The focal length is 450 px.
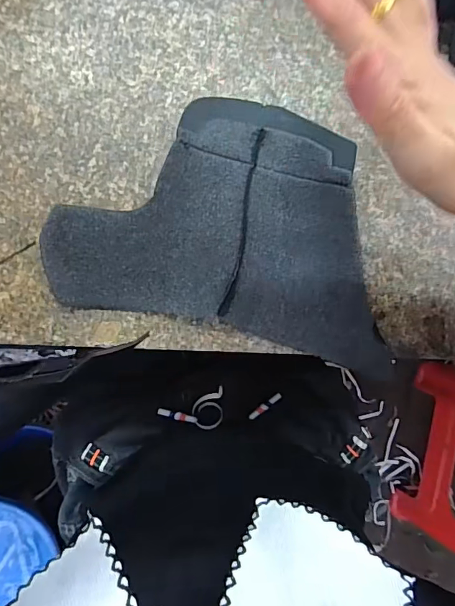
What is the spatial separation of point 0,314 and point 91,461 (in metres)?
0.178

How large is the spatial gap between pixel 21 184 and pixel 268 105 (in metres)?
0.185

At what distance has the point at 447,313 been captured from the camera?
0.340 m

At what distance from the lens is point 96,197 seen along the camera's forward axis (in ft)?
1.041

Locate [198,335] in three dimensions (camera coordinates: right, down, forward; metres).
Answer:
(-0.021, 0.023, 0.323)

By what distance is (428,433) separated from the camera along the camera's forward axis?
0.996 metres

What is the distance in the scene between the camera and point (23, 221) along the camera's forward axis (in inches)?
12.32

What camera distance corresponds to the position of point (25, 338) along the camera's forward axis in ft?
1.023

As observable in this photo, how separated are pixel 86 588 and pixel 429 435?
946mm

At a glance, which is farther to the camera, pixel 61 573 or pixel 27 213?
pixel 27 213

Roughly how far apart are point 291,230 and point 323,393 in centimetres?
20.3

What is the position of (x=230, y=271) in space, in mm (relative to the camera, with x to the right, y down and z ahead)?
(2, -22, 310)

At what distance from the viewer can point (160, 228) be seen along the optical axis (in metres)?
0.318

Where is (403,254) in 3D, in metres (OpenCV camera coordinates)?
(0.132, -0.037, 0.337)

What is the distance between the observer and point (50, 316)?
314mm

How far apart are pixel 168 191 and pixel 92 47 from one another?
0.116 metres

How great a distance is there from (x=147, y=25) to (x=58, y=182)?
12.9 centimetres

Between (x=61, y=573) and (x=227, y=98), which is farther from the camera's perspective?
(x=227, y=98)

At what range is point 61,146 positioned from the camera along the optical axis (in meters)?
0.316

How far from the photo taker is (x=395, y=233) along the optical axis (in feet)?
1.106

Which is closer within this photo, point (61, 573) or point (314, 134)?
point (61, 573)
